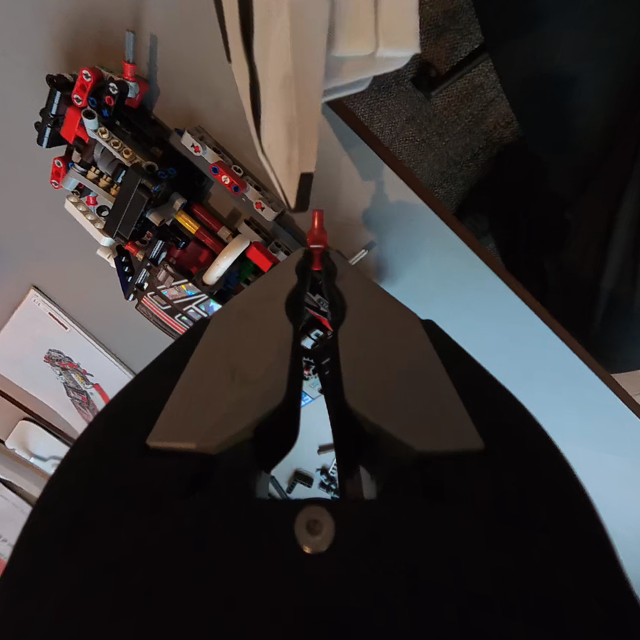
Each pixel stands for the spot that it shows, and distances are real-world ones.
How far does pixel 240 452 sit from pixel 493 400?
0.053 meters

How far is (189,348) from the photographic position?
0.087m

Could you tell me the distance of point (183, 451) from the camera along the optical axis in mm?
67

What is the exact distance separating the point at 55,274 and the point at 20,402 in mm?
296

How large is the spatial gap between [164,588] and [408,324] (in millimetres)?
72

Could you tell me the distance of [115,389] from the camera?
404mm

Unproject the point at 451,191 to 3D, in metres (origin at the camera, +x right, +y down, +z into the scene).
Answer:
(0.315, -0.314, 0.804)

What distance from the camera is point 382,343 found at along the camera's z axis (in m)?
0.089

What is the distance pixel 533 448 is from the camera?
67 millimetres

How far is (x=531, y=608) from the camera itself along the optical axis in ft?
0.153

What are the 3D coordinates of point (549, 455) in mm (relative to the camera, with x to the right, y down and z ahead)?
(42, 24, 66)

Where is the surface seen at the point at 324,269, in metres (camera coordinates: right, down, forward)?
(0.002, -0.019, 0.121)

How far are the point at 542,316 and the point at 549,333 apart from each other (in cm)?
1.1

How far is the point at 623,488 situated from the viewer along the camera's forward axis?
0.289 meters

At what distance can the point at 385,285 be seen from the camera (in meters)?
0.236

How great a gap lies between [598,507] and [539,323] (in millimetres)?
199

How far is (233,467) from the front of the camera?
2.59 inches
